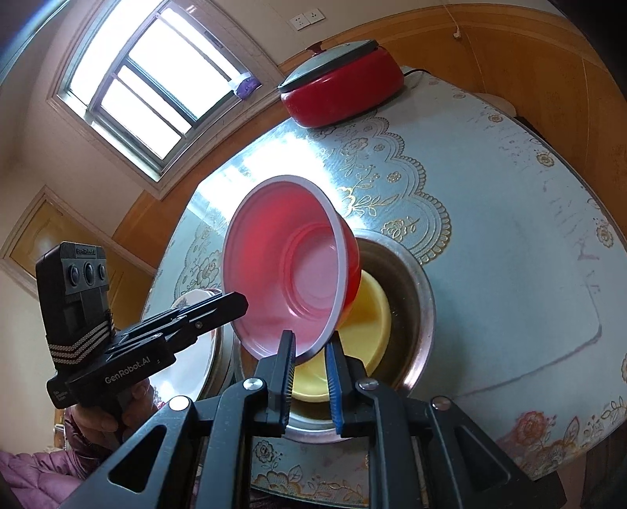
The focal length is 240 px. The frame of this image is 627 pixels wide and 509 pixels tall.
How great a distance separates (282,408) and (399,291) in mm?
131

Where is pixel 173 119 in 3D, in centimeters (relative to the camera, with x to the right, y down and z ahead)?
(-98.5, -112.4, 128.3)

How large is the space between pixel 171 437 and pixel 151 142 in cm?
217.4

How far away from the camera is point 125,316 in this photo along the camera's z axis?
2.123m

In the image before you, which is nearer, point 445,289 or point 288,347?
point 288,347

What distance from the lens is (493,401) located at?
12.0 cm

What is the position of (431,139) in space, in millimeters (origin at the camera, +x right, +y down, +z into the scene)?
(189, -206, 294)

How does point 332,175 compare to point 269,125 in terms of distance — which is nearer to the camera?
point 332,175

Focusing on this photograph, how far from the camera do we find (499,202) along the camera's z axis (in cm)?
19.0

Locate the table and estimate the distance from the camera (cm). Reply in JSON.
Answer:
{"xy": [508, 242], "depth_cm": 16.8}

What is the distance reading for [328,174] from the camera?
39.2 cm

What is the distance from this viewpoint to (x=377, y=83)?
0.390m

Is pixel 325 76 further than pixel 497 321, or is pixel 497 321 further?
pixel 325 76

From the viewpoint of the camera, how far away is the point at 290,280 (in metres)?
0.187

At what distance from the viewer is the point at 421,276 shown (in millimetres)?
152

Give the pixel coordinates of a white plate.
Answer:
(184,368)

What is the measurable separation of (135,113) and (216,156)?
0.846 meters

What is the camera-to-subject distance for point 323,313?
16.4 cm

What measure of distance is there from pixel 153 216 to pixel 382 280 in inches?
92.71
